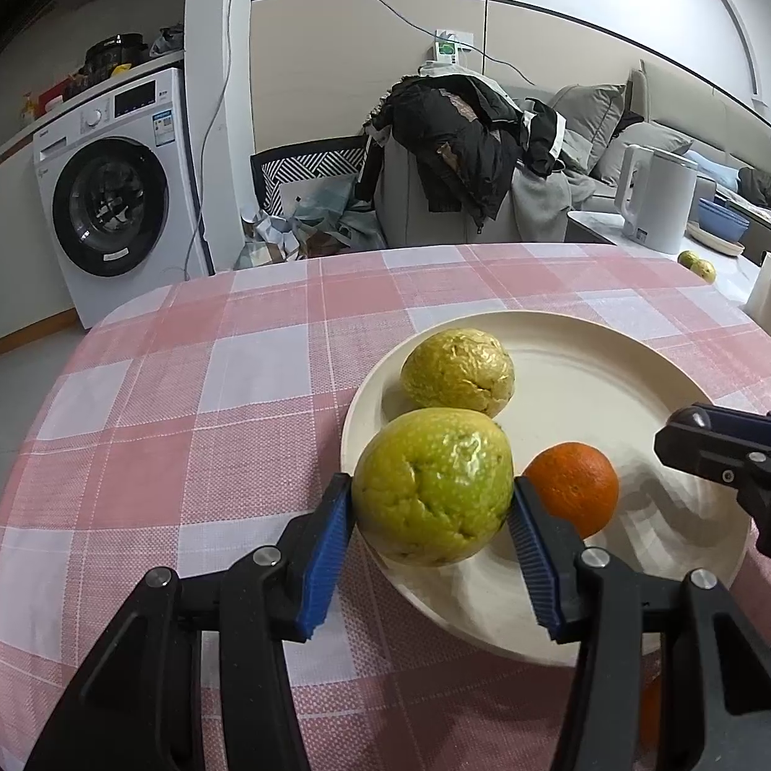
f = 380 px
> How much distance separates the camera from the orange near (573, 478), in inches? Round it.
Somewhere near 5 in.
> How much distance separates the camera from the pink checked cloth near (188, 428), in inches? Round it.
Somewhere near 7 in.
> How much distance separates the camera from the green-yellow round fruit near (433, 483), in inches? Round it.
Somewhere near 4 in.
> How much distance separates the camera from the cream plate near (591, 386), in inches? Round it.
Somewhere near 8 in.
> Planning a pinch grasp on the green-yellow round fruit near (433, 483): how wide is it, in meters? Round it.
0.05 m
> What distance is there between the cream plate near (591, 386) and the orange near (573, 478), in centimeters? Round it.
Approximately 10 cm.
